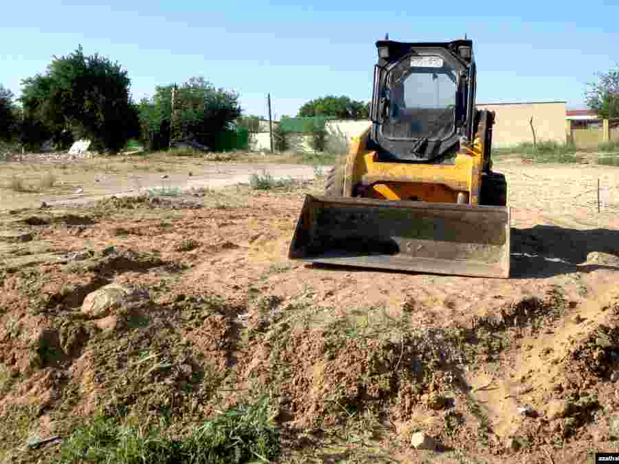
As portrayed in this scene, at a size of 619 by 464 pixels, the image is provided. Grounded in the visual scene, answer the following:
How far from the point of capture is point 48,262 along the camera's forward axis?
6336mm

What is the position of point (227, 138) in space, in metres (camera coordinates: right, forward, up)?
(-4.53, 37.45, 5.17)

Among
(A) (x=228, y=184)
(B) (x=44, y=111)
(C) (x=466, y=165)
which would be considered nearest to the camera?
(C) (x=466, y=165)

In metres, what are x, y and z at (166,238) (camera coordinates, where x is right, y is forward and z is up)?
(-1.69, 8.02, -0.07)

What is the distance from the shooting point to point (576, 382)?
4528 mm

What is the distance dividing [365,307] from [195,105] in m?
32.3

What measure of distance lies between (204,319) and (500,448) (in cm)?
229

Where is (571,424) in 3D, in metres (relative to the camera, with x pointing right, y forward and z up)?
(1.66, 4.26, -1.22)

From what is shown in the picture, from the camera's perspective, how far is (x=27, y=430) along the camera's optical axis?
4167mm

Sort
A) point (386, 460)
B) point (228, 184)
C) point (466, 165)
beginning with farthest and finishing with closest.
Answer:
1. point (228, 184)
2. point (466, 165)
3. point (386, 460)

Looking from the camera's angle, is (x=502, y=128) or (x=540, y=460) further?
(x=502, y=128)

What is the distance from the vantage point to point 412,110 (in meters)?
8.43

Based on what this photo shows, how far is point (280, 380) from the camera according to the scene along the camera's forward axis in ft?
15.1

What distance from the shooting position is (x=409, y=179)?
24.6 ft

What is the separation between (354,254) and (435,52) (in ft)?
10.1

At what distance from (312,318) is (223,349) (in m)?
0.76

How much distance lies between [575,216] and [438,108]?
4.15m

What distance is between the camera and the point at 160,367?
14.9ft

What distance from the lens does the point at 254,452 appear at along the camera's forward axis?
3875 millimetres

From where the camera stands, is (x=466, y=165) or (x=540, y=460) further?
(x=466, y=165)

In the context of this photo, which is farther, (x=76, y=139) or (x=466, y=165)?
(x=76, y=139)

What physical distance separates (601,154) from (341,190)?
25168mm

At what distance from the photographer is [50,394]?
4385 millimetres
